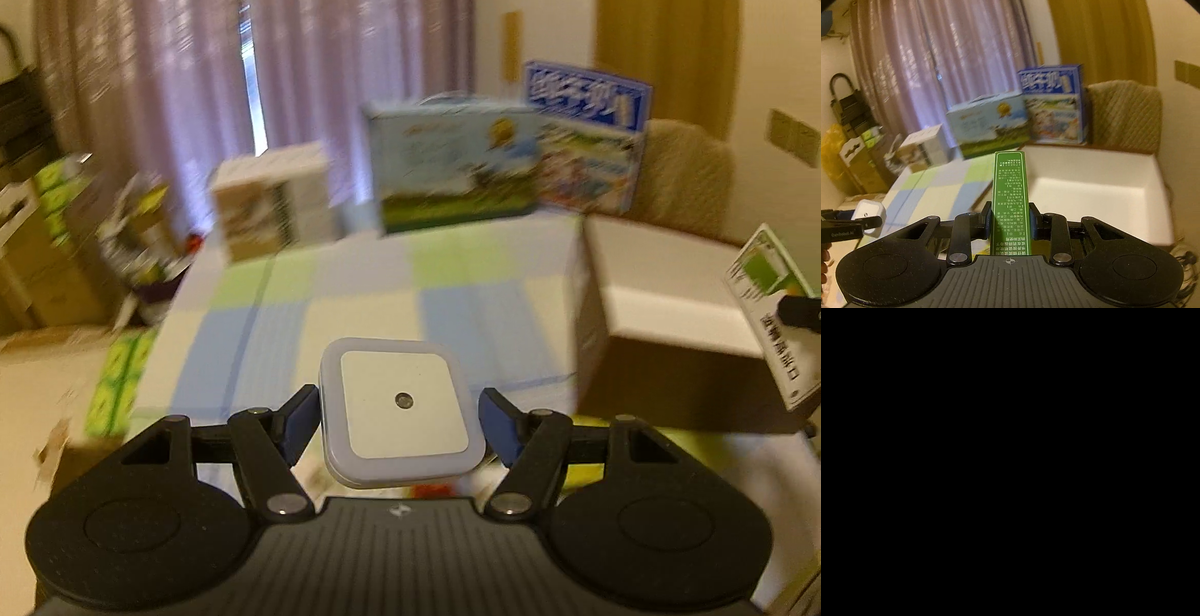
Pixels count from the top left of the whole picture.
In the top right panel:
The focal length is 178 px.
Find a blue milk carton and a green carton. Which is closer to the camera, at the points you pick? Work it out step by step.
Blue milk carton: at (1052, 104), depth ≈ 59.2 cm
Green carton: at (1011, 203), depth ≈ 12.5 cm
Depths: 12.5 < 59.2
Closer: green carton
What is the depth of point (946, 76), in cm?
136.1
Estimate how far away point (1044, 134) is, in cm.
68.4
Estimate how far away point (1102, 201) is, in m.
0.387
